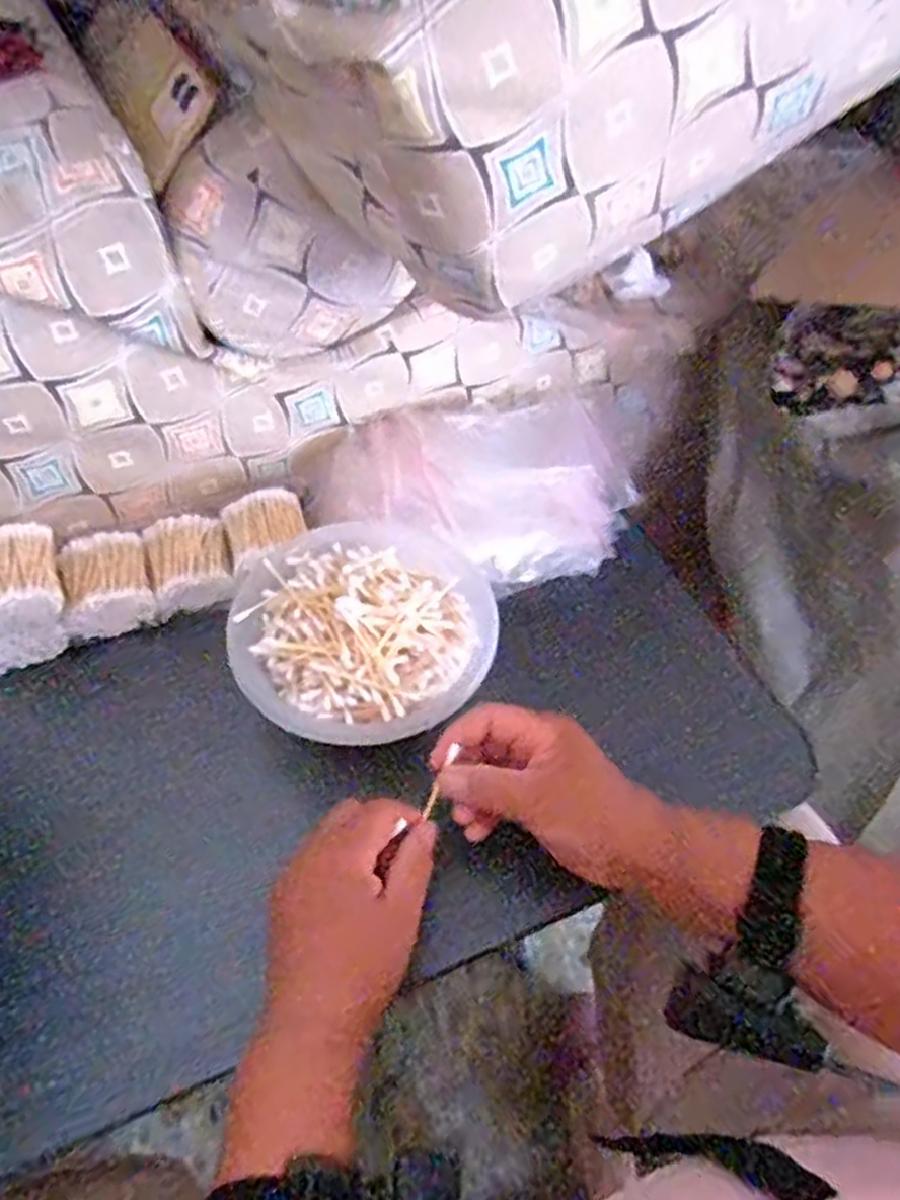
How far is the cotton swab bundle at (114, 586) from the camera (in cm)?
56.8
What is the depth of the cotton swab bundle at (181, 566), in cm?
58.9
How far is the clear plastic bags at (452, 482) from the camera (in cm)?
62.0
